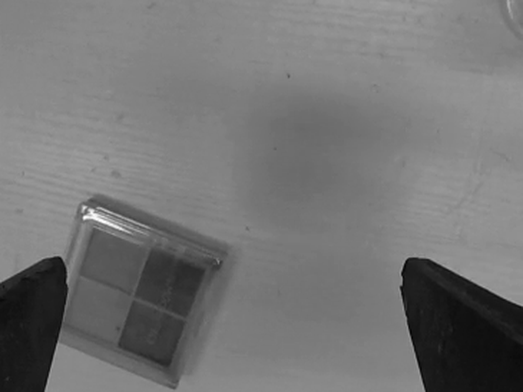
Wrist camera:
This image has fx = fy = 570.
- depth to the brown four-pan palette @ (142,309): 247 mm
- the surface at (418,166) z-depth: 224 mm
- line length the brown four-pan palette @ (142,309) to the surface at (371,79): 137 mm
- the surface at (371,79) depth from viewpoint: 219 mm
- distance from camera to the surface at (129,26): 222 mm
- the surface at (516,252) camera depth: 229 mm
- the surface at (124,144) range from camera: 233 mm
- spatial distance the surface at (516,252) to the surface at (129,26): 179 mm
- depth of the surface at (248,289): 243 mm
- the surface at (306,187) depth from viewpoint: 230 mm
